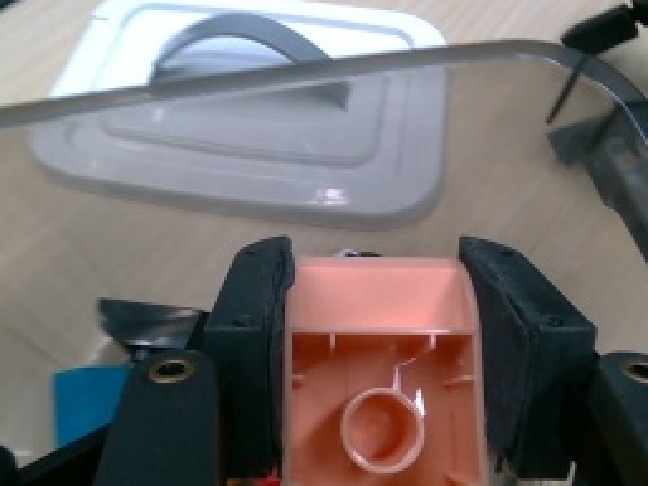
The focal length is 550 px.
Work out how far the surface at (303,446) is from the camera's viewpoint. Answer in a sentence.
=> The surface at (303,446) sits 0.087 metres from the camera.
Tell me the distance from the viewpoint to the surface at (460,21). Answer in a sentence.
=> The estimated depth of the surface at (460,21) from the camera is 0.388 metres.
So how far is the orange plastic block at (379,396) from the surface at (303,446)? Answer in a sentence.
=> From the orange plastic block at (379,396) to the surface at (303,446) it is 0.015 metres.
